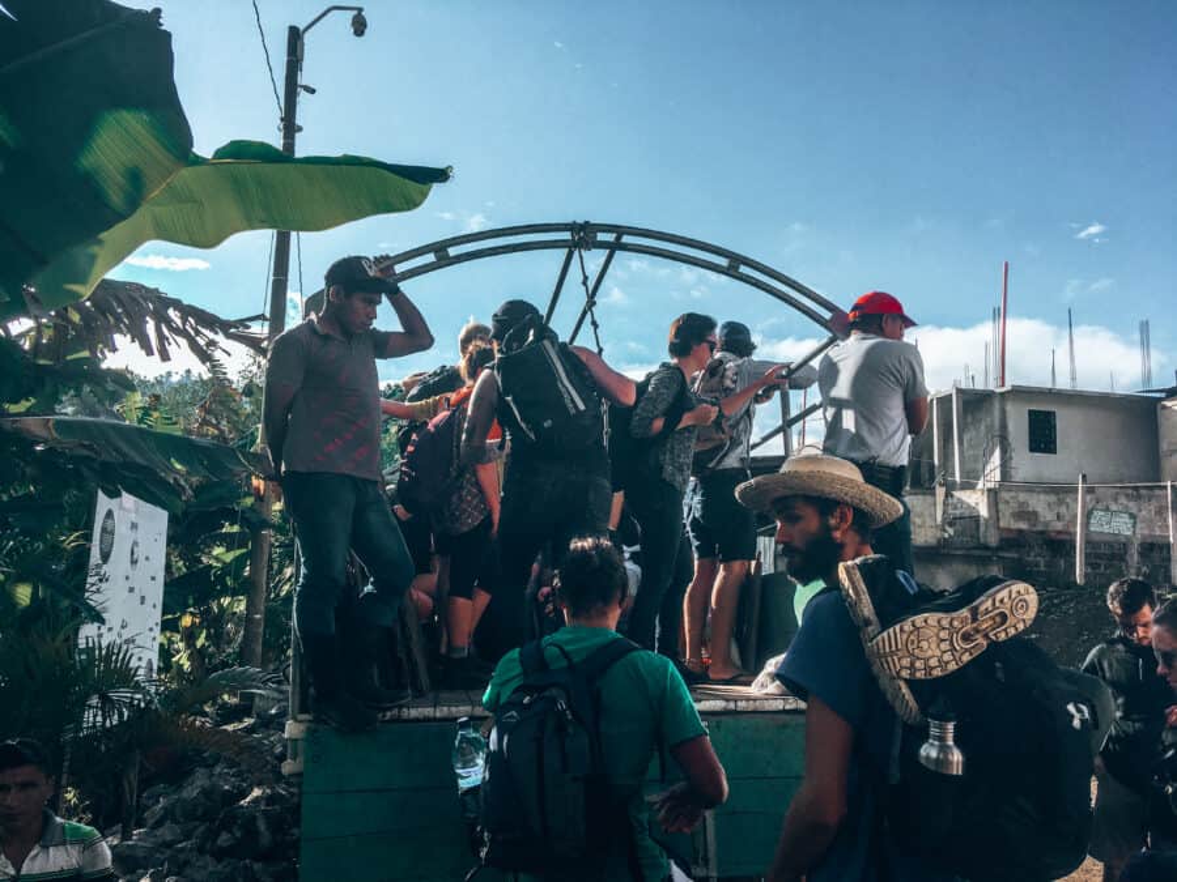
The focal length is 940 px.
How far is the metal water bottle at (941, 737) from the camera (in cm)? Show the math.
Edge pixels: (941, 706), (941, 775)
Actual size ≈ 11.9 cm
Apparent size = 775 − 706 = 69 px
Distance = focal length × actual size / apparent size = 940 × 11.9 / 69 = 162.1 cm
